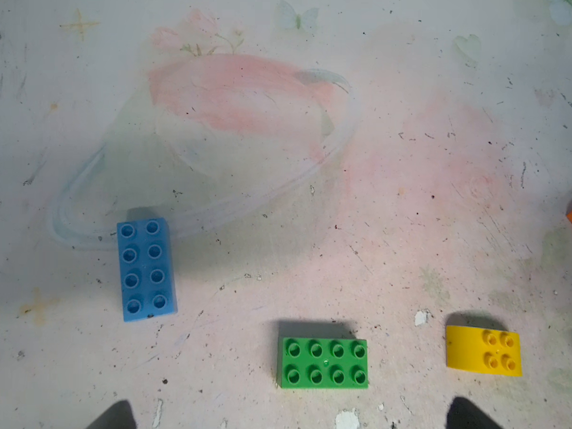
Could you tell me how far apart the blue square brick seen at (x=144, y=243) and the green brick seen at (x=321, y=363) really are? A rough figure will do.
~145 mm
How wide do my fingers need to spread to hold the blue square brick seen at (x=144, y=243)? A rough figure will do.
~34 mm
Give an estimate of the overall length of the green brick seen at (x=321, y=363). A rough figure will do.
~62 mm
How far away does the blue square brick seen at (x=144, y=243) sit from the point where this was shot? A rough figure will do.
~220 mm
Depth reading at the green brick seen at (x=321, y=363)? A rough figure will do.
~224 mm
